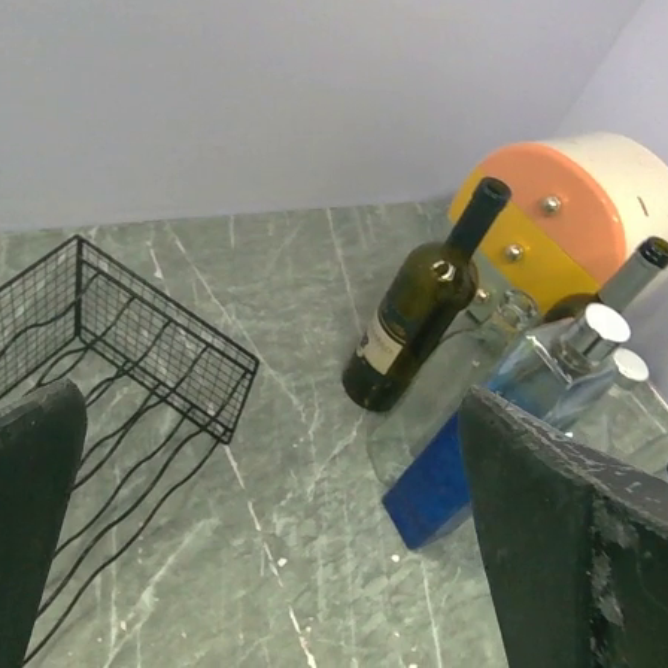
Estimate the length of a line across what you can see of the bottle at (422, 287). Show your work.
True size ≈ 6.6 cm
Edges: (398, 270), (456, 312)
Size in the image = √((456 - 398)² + (312 - 270)²) = 72 px
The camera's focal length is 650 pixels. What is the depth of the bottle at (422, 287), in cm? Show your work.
Distance from the camera = focal length × true size / size in the image = 650 × 6.6 / 72 = 59.6 cm
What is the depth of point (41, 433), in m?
0.121
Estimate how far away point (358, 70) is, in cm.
77.3
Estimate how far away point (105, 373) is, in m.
0.655
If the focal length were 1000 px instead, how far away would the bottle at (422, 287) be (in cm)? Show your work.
Distance from the camera = focal length × true size / size in the image = 1000 × 6.6 / 72 = 91.7 cm
